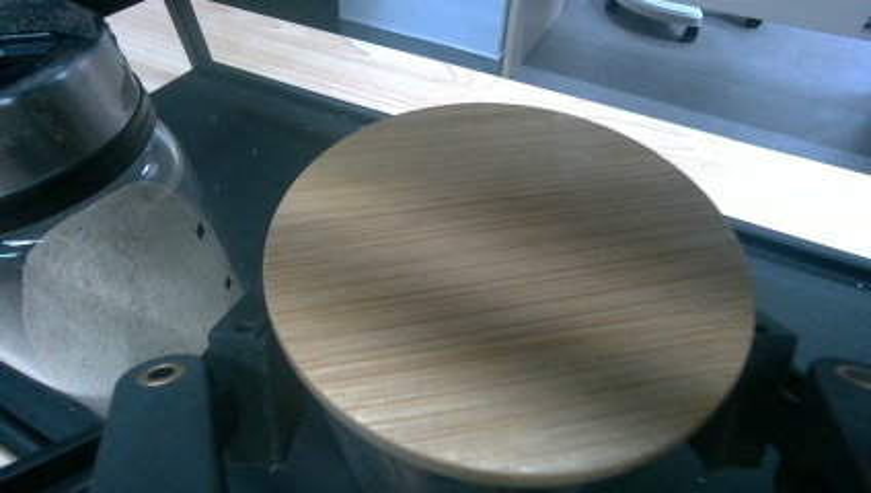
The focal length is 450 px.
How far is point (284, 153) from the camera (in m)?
0.211
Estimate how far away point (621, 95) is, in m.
1.419
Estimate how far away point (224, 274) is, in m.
0.114
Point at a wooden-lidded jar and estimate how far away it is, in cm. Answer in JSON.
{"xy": [508, 286], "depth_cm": 6.9}
